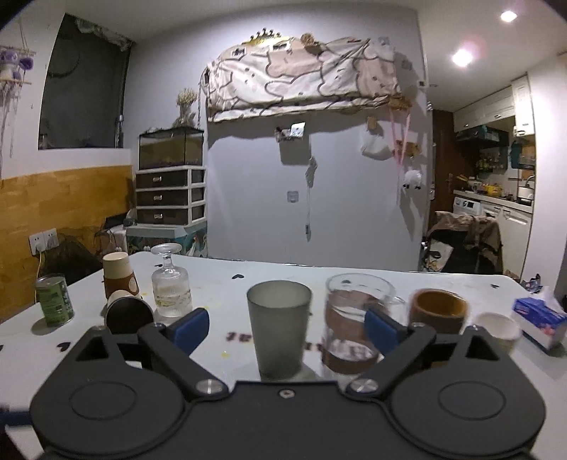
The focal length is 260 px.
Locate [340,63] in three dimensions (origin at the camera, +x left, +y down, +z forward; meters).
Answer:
(-0.243, -0.860, 1.009)

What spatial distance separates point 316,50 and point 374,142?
54.1cm

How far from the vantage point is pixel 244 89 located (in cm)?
111.4

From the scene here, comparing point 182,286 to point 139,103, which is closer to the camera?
point 182,286

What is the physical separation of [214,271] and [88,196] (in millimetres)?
998

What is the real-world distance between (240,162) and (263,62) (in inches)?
21.09

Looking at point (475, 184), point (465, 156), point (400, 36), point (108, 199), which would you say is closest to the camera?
point (400, 36)

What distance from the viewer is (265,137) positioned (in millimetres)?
1195

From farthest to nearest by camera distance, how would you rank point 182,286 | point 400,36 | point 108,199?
point 108,199, point 400,36, point 182,286

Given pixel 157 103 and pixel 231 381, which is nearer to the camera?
pixel 231 381

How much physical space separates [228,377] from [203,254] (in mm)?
1118

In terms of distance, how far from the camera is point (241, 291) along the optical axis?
1.796ft

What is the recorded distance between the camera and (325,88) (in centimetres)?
104.9

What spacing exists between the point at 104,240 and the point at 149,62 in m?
1.134

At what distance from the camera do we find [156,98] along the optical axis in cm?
123.2

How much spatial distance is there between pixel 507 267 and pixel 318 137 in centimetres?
179.6

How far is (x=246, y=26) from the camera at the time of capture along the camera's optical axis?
1041 mm

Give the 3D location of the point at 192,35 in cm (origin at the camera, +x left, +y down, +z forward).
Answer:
(56.5, -123.0, 109.8)

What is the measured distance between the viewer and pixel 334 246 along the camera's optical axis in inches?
50.11

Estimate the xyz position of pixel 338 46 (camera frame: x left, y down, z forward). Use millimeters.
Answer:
(-239, -965, 991)

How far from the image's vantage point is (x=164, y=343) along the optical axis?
0.074m

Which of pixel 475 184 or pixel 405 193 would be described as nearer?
pixel 405 193

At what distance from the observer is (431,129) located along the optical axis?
3.439 ft
